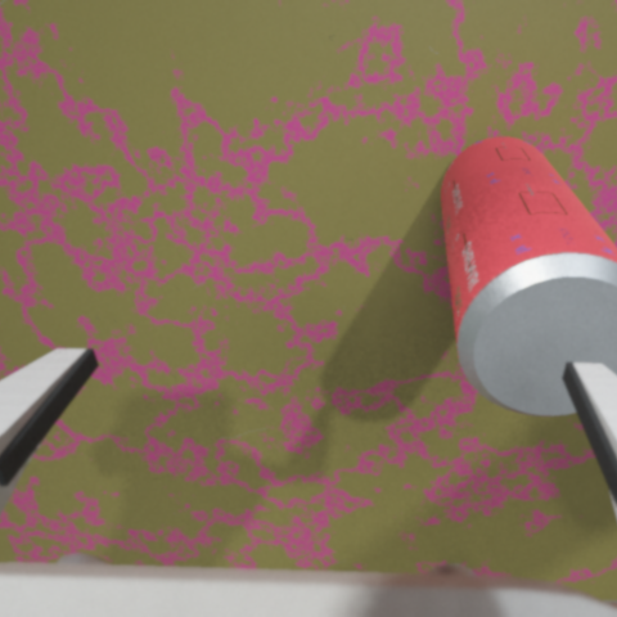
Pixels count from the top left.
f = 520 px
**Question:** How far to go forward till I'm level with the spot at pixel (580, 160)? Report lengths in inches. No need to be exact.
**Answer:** Around 6 inches forward.

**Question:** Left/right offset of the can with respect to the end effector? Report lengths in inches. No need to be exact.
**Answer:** 2 inches to the right to line up with the can.

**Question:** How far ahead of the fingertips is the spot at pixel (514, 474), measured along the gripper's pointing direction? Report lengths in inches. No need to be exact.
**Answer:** Close to 6 inches.

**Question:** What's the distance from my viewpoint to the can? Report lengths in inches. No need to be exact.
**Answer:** Depth: 5 inches.

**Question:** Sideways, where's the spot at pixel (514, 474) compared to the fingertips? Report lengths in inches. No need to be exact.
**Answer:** Something like 4 inches to the right.

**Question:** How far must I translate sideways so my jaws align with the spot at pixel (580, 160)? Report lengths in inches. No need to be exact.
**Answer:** About 4 inches to the right.

